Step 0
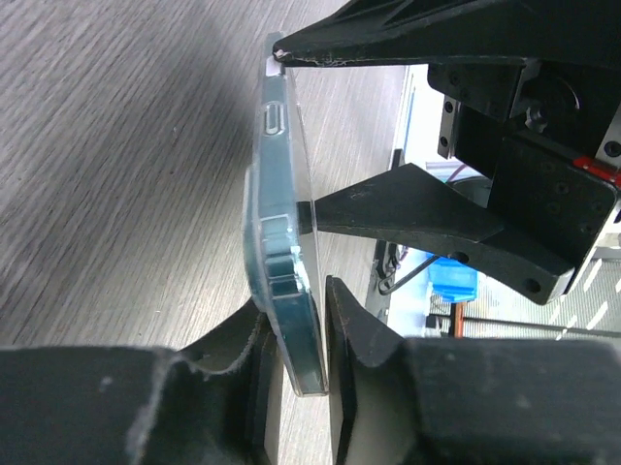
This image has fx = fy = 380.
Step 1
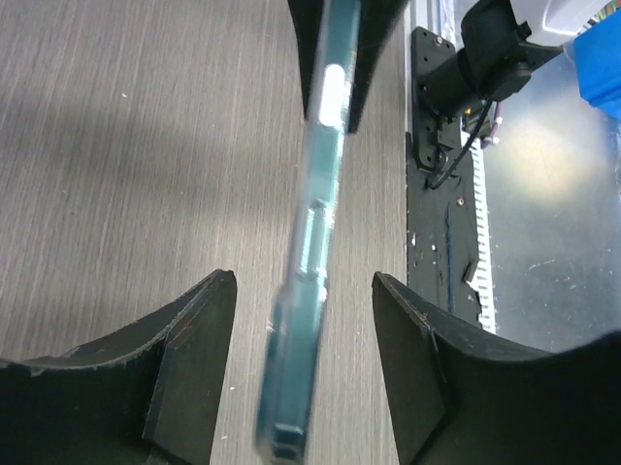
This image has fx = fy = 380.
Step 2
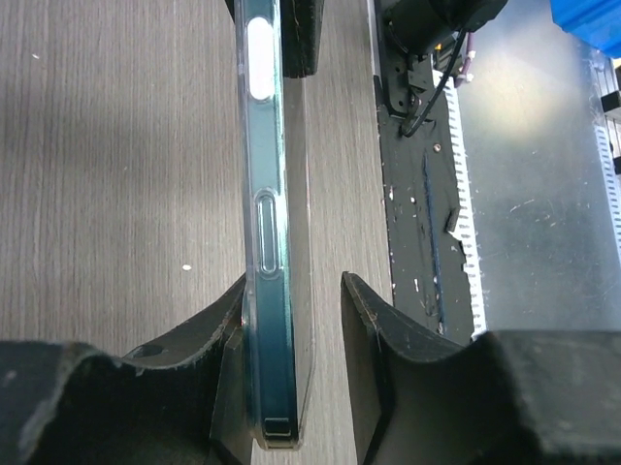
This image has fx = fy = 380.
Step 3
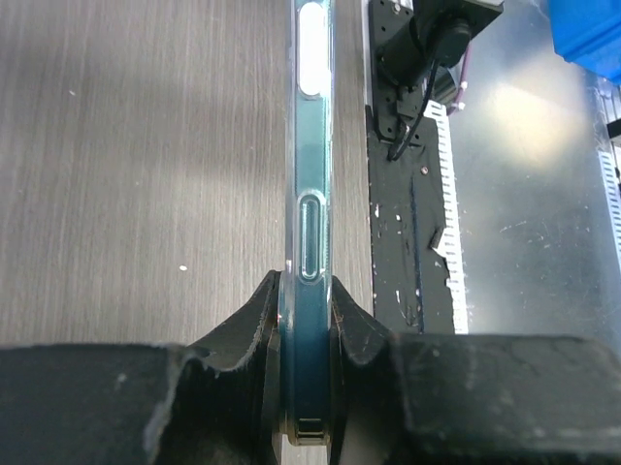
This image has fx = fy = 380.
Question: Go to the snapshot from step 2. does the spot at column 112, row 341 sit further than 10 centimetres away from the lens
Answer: Yep

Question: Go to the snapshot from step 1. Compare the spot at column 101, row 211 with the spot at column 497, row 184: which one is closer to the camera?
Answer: The spot at column 101, row 211

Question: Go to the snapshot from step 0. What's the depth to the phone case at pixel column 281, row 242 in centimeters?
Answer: 8.0 centimetres

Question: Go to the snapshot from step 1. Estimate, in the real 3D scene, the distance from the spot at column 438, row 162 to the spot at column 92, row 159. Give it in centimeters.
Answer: 35.3 centimetres

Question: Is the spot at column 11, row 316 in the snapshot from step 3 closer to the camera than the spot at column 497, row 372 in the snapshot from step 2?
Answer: Nope

